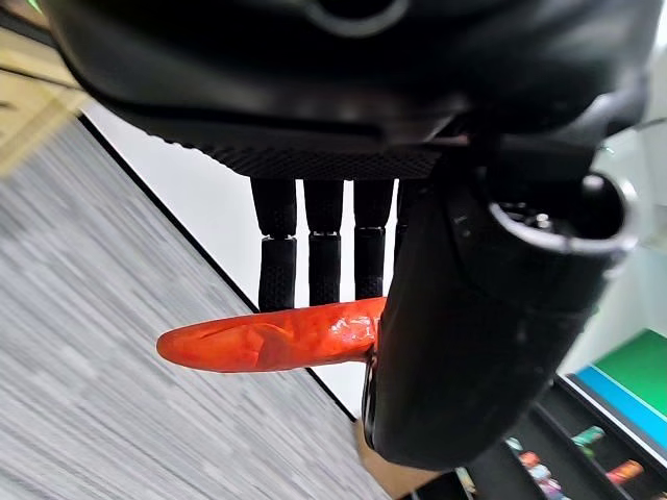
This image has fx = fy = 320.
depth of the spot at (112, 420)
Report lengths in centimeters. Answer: 82.8 cm
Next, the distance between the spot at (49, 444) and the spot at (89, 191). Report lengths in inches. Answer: 40.5 in
